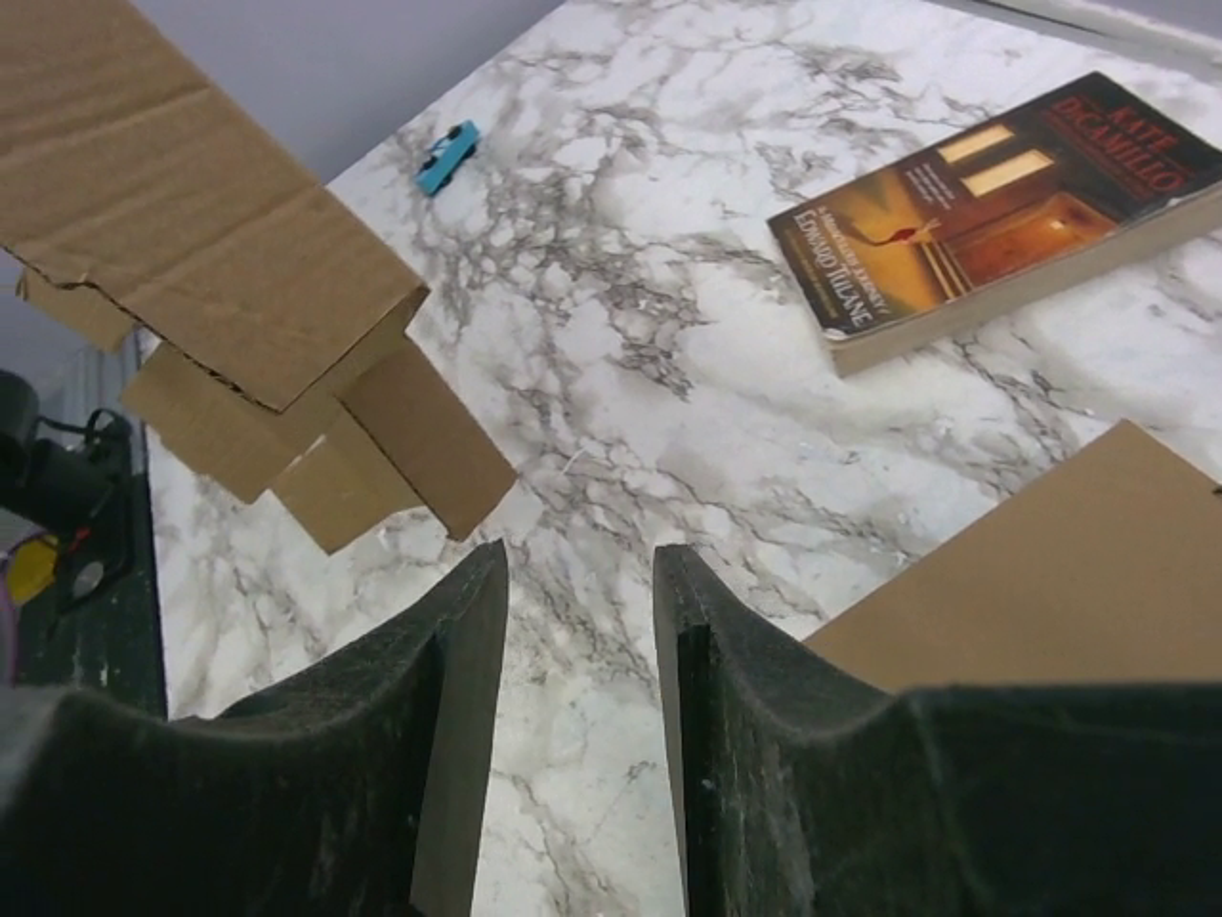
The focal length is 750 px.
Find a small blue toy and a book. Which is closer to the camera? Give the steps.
Small blue toy: pixel (451, 151), depth ~ 67.7 cm
Book: pixel (1079, 182), depth ~ 37.5 cm
Compare the depths: 37.5 < 67.7
Closer to the camera: book
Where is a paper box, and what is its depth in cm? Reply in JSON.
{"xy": [1089, 581], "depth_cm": 26.6}
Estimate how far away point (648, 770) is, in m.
0.329
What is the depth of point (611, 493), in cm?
41.8
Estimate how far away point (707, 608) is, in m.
0.105
